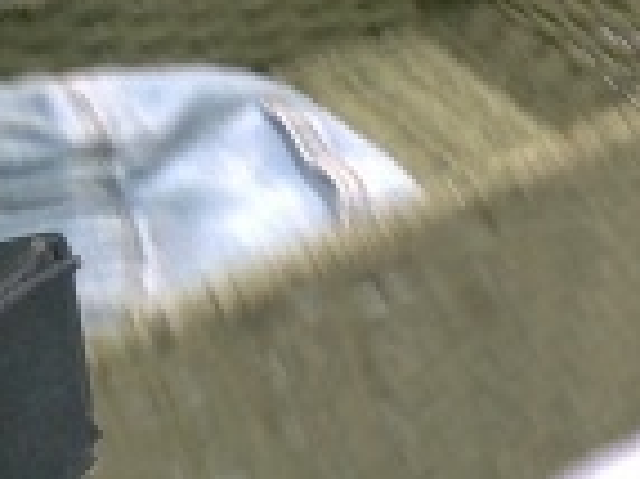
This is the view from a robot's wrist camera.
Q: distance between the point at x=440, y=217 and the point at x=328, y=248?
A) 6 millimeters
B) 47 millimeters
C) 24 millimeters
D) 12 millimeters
C)
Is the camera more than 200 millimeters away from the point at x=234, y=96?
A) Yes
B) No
A)
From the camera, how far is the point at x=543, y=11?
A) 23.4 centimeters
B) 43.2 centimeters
B)
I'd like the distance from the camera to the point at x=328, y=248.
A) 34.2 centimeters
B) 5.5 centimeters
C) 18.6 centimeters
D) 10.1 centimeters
C)
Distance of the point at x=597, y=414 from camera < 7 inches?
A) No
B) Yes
A)
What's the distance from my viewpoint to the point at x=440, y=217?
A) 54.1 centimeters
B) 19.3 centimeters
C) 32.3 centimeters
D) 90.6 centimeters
B)
